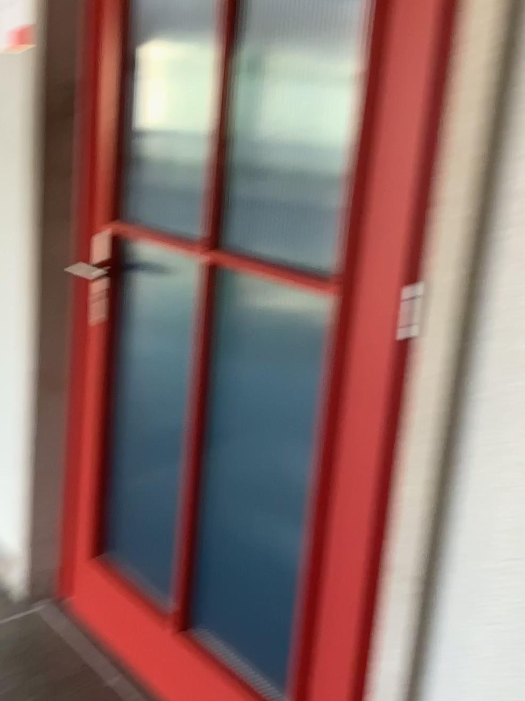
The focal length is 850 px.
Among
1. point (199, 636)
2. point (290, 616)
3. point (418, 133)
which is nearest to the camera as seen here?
point (418, 133)

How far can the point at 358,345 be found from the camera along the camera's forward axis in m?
1.48

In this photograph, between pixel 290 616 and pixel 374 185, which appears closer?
pixel 374 185

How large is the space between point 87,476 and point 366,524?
966mm

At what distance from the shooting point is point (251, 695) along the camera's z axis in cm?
184

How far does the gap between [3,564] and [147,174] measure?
1.23 metres

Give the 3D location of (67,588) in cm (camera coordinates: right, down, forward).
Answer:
(-55, 67, 242)

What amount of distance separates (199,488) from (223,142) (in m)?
0.77

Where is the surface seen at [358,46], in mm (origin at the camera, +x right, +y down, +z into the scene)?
(163, -516, 1426)

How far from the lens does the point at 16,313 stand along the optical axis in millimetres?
2397

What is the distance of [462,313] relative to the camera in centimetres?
122

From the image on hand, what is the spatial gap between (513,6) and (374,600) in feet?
3.34

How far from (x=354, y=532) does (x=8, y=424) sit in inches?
52.6

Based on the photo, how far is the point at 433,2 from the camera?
4.28 feet

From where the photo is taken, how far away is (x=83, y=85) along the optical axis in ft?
6.79

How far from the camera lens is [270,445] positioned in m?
1.74

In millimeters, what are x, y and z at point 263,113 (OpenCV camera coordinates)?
(1, -469, 1671)

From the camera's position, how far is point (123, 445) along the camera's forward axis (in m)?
2.45

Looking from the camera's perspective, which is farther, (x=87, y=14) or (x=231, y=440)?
(x=87, y=14)

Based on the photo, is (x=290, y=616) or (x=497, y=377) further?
(x=290, y=616)

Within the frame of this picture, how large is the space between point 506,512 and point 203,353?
0.79 meters

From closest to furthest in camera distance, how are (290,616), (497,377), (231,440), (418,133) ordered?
1. (497,377)
2. (418,133)
3. (290,616)
4. (231,440)

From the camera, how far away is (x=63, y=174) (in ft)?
6.96
